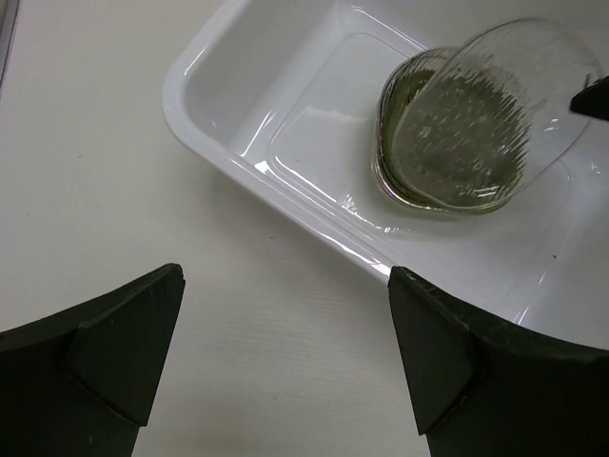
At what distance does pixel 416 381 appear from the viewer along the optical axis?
0.376 ft

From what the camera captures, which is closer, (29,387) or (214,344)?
(29,387)

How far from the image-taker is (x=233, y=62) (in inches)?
11.86

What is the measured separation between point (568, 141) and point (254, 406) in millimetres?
442

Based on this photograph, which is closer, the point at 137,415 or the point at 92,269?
the point at 137,415

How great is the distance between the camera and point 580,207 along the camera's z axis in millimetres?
417

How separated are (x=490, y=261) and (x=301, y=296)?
20.9 cm

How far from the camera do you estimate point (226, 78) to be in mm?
306

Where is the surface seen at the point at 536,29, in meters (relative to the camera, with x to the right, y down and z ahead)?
(0.226, -0.191, 0.349)

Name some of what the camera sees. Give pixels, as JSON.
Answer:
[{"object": "bin", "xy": [285, 181]}]

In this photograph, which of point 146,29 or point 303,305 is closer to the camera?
point 303,305

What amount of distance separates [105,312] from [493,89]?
0.40 meters

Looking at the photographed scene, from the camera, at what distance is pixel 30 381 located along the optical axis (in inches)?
2.64

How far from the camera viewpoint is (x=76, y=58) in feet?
1.32

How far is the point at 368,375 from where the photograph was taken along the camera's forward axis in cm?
37.9

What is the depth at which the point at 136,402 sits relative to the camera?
10.9 centimetres

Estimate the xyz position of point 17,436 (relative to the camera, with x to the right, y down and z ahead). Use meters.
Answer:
(-0.051, 0.037, 0.068)

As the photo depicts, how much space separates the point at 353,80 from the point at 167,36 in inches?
8.38
